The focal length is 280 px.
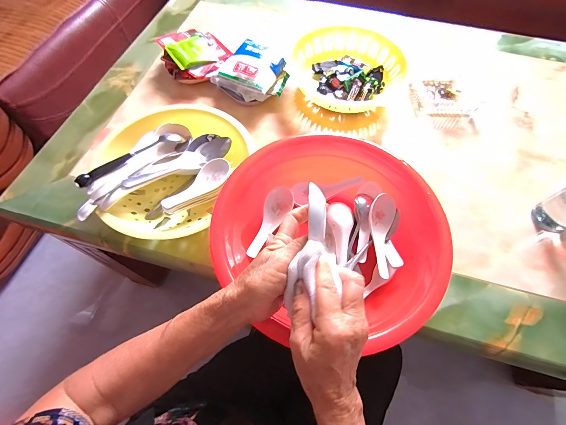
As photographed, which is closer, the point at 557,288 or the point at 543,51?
the point at 557,288

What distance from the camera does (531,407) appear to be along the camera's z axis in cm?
73.8

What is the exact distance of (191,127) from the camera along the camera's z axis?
1.706 feet

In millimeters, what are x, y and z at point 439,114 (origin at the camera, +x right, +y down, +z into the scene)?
(329, -205, 595)

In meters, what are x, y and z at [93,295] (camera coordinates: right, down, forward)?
(-0.619, 0.271, 0.930)

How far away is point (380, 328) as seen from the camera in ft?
1.079

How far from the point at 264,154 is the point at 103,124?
1.236 feet

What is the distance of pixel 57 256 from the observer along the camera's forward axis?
949mm

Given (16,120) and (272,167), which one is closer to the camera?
(272,167)

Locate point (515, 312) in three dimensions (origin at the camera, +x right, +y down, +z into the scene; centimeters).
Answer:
(33.7, 14.5, 41.2)

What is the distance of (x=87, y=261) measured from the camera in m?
0.952

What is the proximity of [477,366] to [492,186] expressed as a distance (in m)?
0.612

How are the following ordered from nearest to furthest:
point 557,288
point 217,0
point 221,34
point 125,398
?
1. point 125,398
2. point 557,288
3. point 221,34
4. point 217,0

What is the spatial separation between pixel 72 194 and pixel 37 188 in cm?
6.9

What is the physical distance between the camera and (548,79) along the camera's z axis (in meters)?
0.652

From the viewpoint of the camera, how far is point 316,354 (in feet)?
0.800

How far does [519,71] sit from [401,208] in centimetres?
54.5

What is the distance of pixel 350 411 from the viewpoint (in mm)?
250

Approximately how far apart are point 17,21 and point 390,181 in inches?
46.31

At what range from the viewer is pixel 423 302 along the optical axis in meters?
0.331

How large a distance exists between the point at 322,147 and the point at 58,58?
93.9 cm

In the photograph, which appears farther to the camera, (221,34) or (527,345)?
(221,34)

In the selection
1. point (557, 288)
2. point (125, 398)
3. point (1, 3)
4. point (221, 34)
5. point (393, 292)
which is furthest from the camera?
point (1, 3)
